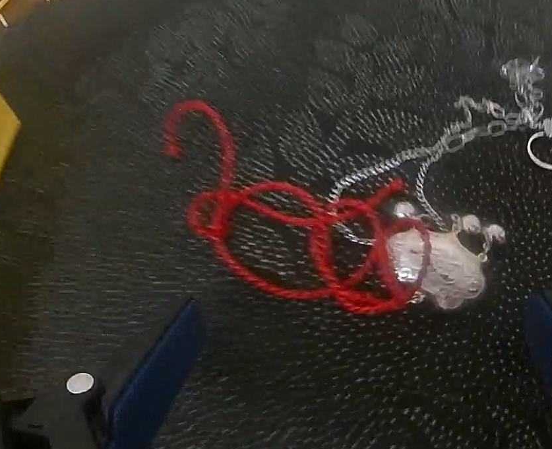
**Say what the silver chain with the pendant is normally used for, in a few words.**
Wearing as jewelry

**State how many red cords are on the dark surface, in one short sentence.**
There is one red cord.

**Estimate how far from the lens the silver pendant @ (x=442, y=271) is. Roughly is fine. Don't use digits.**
One hundred twenty-one millimetres

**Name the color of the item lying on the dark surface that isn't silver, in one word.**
Red

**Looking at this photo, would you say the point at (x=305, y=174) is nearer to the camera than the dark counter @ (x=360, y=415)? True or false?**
False

